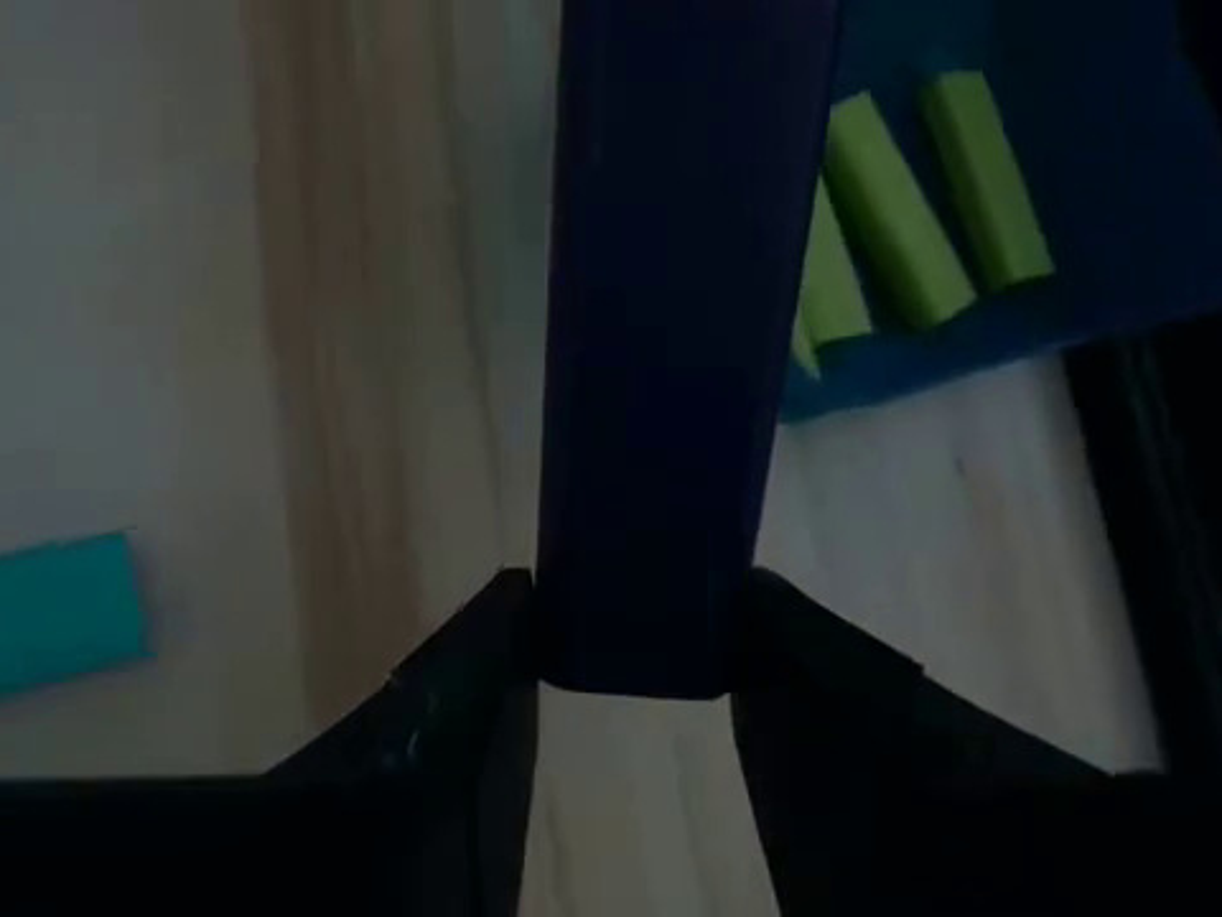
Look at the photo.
Am I right that the green block seen at (961, 105) is wider than 40 millimetres? (yes/no)
No.
Give me the depth of the green block seen at (961, 105). (Unit: mm) Number only.
277
What's the span of the green block seen at (961, 105) along its longest direction? (Unit: mm) Number only.
74
